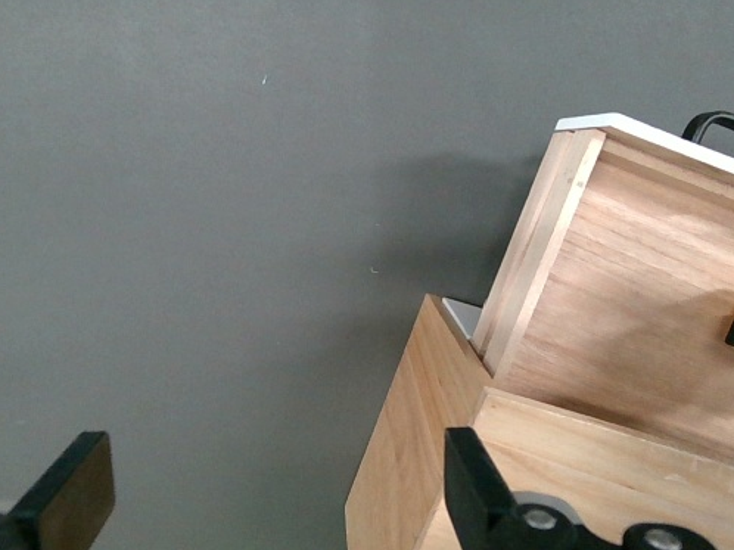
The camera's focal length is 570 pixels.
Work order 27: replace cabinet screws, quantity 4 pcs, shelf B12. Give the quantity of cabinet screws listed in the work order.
4 pcs
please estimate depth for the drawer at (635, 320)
43.9 cm
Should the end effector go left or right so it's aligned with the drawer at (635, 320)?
Right
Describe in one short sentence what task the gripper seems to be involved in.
The gripper seems to be working with a small wooden drawer unit, perhaps opening or closing a drawer.
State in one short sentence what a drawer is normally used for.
A drawer is normally used for storing small items and keeping them organized.
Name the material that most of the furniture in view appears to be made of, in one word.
Wood
